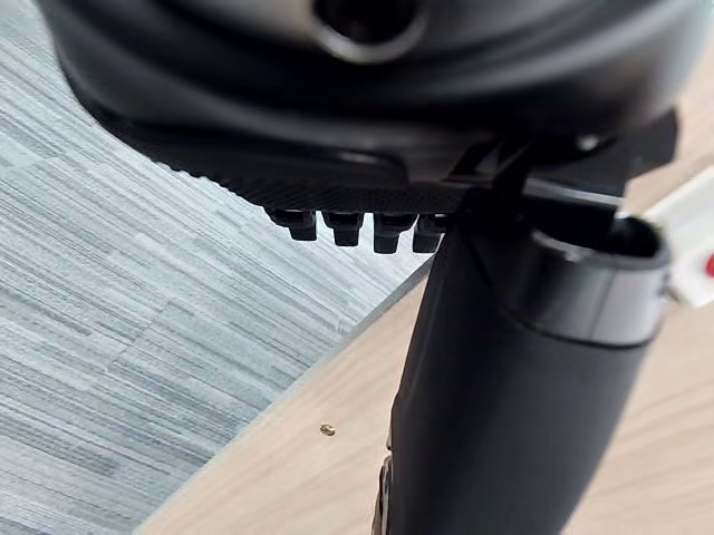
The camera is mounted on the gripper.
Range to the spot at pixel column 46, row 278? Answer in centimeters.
73.1 cm

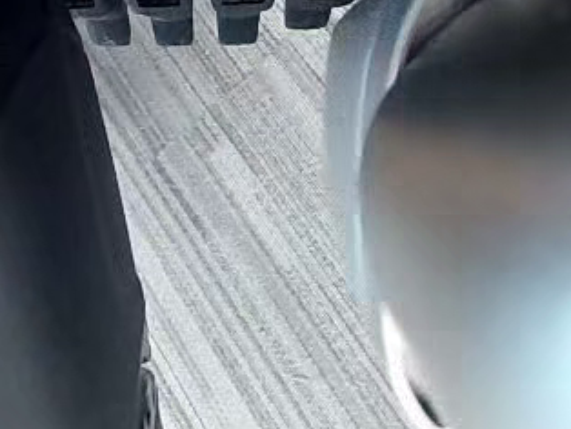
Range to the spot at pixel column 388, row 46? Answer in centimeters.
9.4 cm

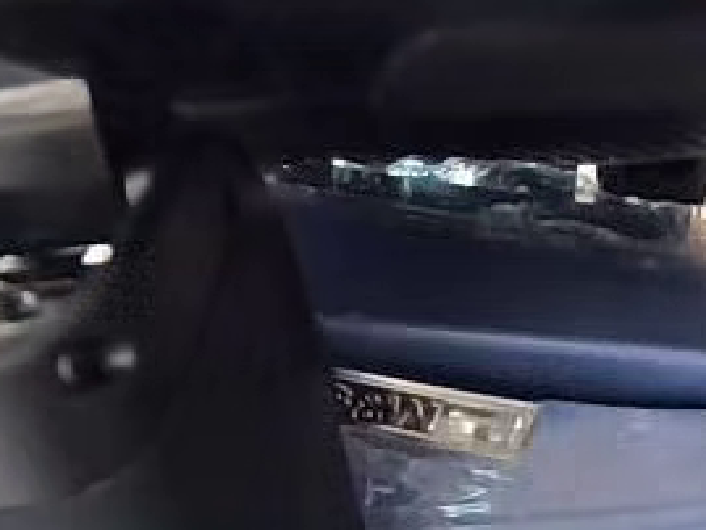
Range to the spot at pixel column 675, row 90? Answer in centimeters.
5.8 cm

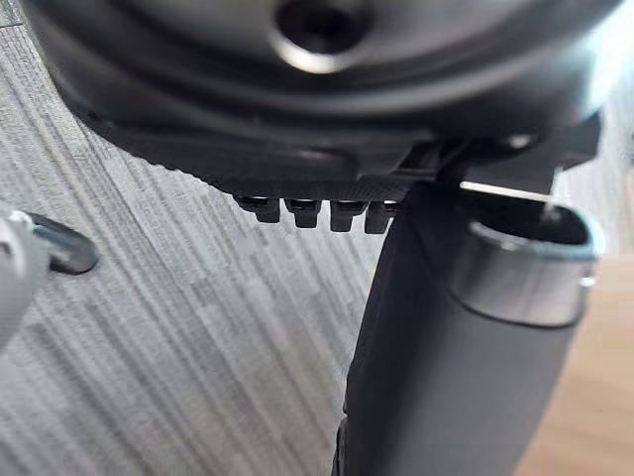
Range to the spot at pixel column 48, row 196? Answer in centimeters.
44.8 cm

